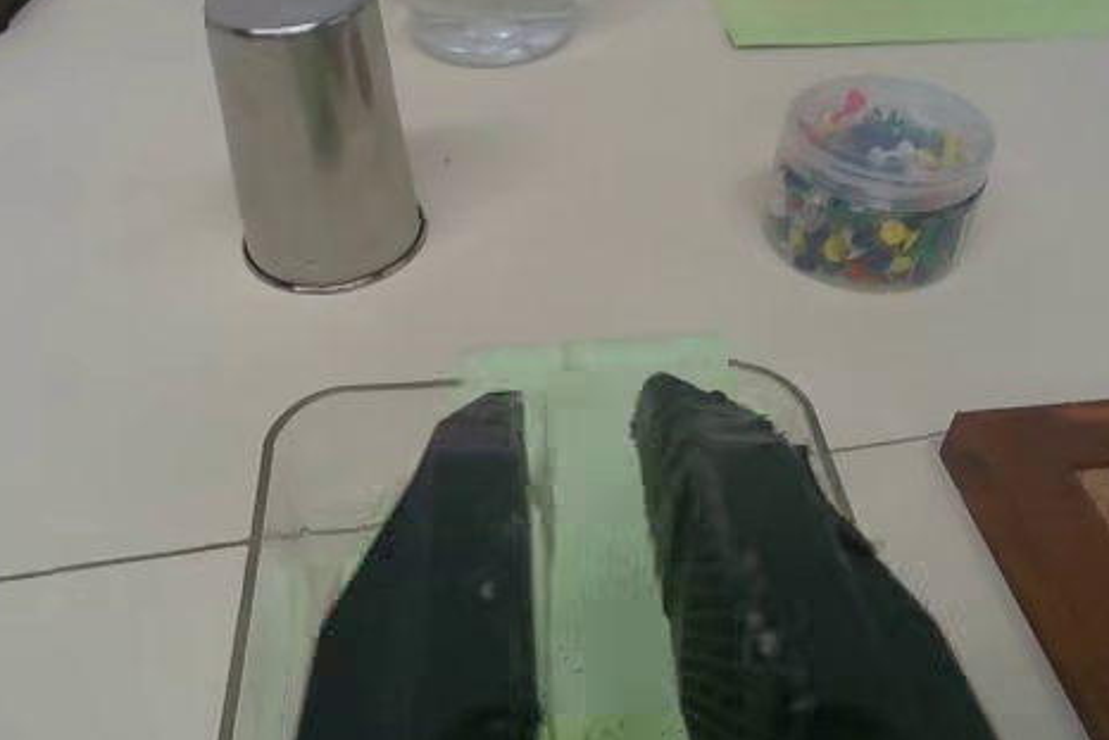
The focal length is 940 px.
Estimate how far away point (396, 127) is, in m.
0.293
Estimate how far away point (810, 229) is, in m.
0.287
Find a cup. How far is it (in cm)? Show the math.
Pixel: (310, 117)
Opposite edges: (225, 138), (399, 109)
Apparent size = √((399 − 225)² + (138 − 109)²) = 176 px
Real size ≈ 5.3 cm
Distance = focal length × real size / apparent size = 940 × 5.3 / 176 = 28.3 cm
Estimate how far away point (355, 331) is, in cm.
28.7
